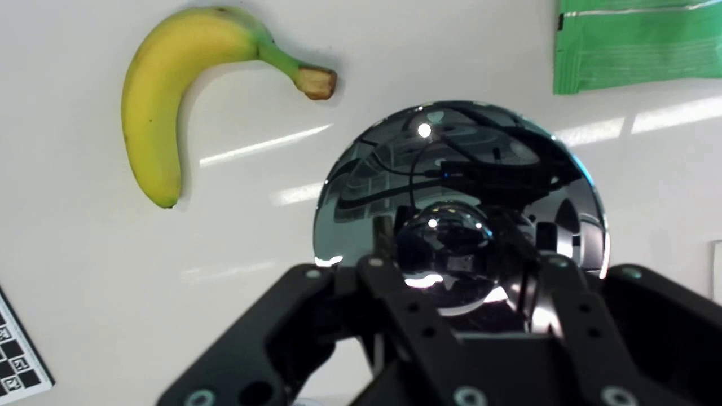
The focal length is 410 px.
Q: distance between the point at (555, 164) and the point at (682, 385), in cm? 8.9 cm
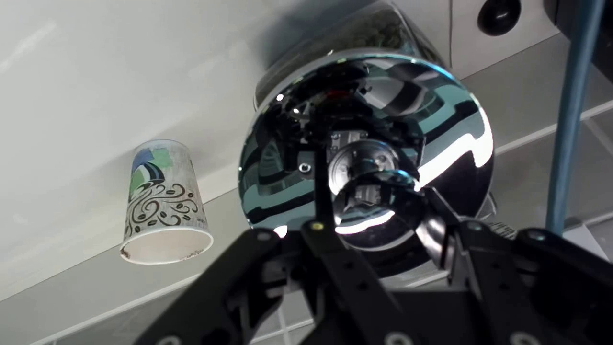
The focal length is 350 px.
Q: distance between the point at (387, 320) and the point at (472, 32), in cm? 37.3 cm
